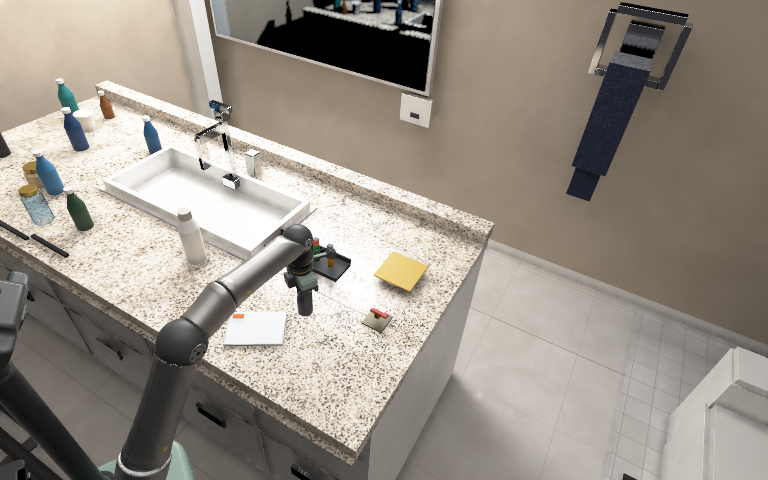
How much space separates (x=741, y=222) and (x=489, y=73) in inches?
57.90

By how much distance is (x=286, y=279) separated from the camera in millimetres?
1241

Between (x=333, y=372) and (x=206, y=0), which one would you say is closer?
(x=333, y=372)

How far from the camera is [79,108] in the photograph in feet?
8.26

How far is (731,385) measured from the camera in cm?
184.1

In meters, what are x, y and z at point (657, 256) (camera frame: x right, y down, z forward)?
(1.545, 0.093, 2.667)

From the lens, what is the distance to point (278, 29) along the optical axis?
2985 mm

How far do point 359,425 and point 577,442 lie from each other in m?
1.44

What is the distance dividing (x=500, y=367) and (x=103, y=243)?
6.399 ft

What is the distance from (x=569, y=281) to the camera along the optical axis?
3040mm

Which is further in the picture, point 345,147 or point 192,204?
point 345,147

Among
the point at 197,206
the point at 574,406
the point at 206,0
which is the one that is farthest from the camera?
the point at 206,0

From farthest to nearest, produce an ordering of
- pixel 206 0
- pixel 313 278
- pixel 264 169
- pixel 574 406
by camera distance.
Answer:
pixel 206 0 → pixel 574 406 → pixel 264 169 → pixel 313 278

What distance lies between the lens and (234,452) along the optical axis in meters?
2.11

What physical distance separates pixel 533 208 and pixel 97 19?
9.176 ft

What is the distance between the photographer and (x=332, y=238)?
184.1cm

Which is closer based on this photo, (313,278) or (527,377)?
(313,278)

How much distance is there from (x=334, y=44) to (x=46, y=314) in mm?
2160

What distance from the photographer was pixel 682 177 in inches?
93.19

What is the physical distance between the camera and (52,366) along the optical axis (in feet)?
7.82

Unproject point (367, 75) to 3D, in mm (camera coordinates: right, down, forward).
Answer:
(-99, -992, 2847)

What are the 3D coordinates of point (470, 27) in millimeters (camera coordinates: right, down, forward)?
(453, -1113, 2474)

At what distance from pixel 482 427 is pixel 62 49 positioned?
3.01 m
